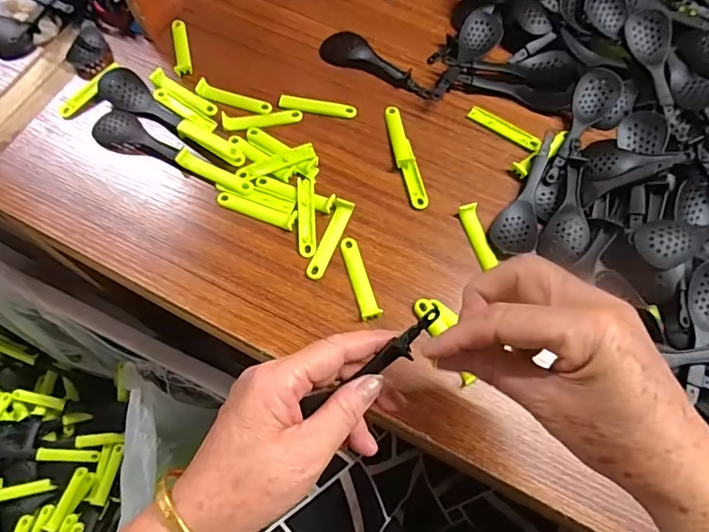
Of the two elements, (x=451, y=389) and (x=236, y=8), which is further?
(x=236, y=8)

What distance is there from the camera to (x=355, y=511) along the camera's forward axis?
437 mm

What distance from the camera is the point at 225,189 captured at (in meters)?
0.467

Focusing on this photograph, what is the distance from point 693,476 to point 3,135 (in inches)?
23.92

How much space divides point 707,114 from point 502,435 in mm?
359

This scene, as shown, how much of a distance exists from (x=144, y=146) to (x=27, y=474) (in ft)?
1.610

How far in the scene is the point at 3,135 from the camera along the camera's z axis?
500 mm

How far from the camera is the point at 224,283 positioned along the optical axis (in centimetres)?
43.1

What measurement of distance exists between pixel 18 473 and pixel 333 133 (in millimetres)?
614

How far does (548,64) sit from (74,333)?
649 millimetres

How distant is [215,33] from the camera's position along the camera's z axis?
21.57 inches

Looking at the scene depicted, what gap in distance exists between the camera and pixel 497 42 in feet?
1.740

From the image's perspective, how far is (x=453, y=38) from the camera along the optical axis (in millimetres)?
534

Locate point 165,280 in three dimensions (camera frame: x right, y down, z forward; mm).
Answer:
(-161, 12, 433)

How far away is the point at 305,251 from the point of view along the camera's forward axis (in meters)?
0.443

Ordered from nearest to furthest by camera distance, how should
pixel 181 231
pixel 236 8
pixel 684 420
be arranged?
1. pixel 684 420
2. pixel 181 231
3. pixel 236 8

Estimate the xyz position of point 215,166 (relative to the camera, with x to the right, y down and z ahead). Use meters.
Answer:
(-0.129, -0.092, 0.474)

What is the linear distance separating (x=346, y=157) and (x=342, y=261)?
10.8 cm

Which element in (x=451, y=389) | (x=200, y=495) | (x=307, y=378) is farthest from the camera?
(x=451, y=389)

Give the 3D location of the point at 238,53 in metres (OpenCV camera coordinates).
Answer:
(-0.122, -0.223, 0.535)

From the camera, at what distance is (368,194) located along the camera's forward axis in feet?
1.543

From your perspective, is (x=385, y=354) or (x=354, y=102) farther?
(x=354, y=102)

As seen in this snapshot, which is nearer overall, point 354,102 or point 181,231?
point 181,231
